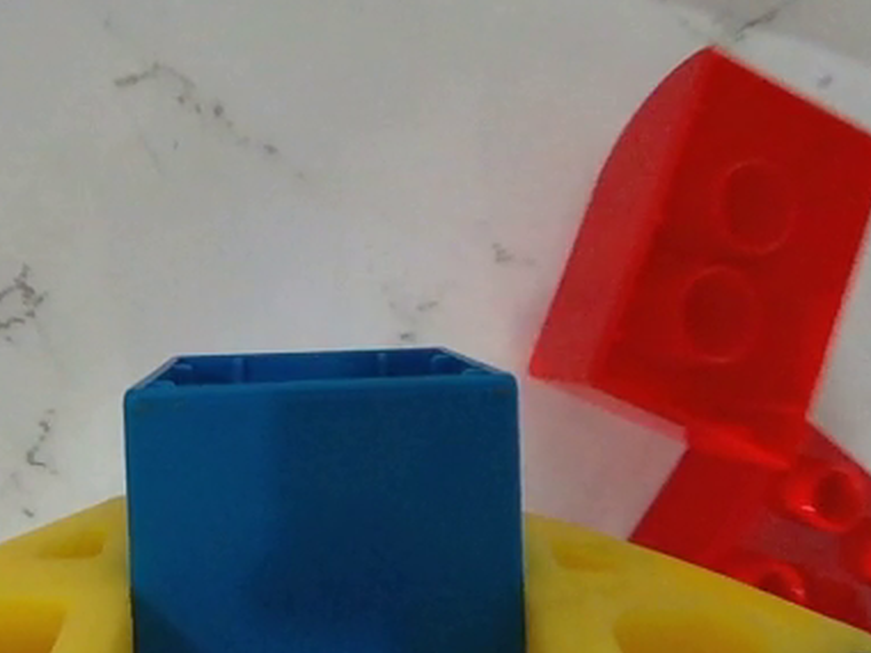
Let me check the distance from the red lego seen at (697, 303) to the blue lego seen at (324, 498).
My estimate is 68 mm.
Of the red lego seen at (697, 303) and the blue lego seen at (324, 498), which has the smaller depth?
The blue lego, it seems.
